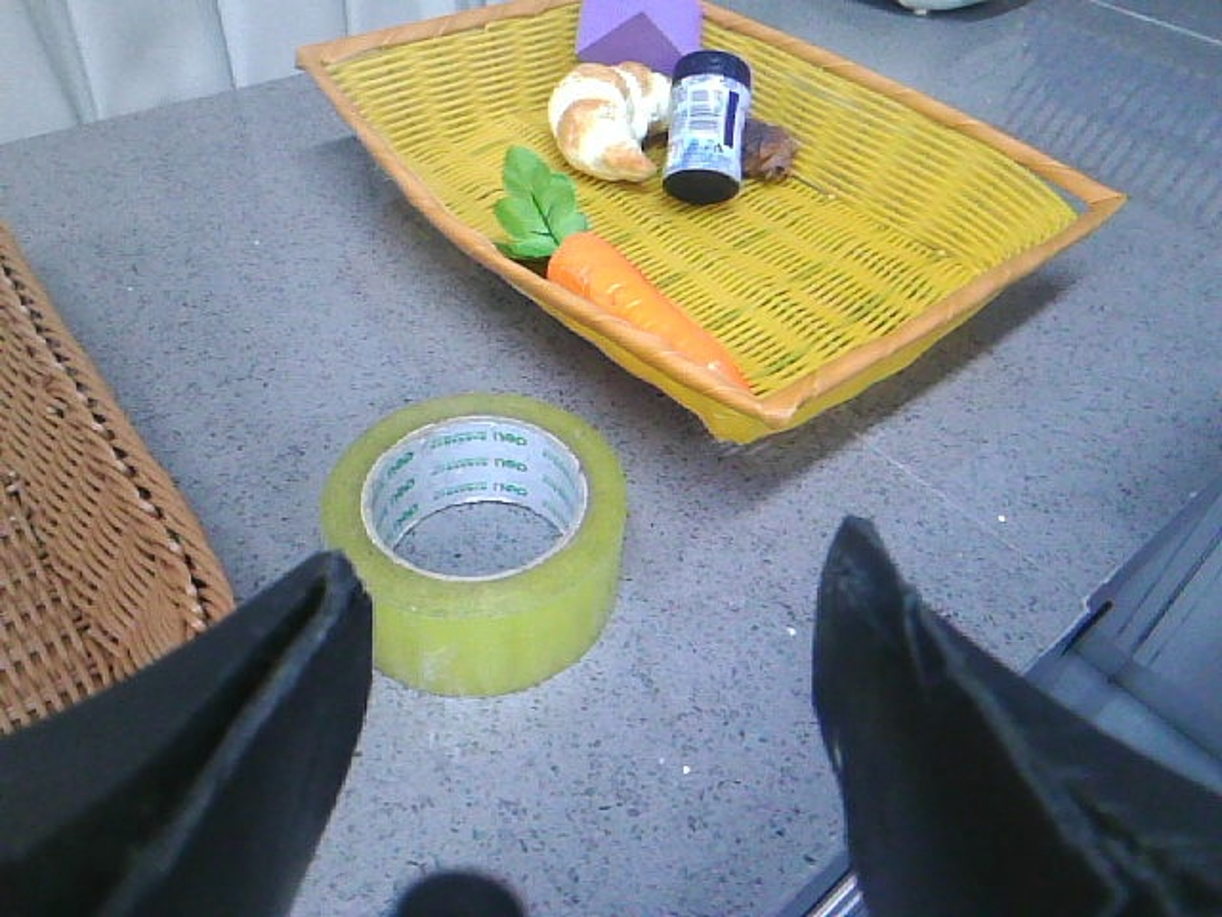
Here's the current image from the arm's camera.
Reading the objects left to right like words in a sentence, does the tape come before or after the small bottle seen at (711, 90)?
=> Before
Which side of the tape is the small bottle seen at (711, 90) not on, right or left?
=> Left
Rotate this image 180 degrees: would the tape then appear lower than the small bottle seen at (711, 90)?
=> No
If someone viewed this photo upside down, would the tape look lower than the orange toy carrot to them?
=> No
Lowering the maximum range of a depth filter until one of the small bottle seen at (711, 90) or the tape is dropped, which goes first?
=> The small bottle
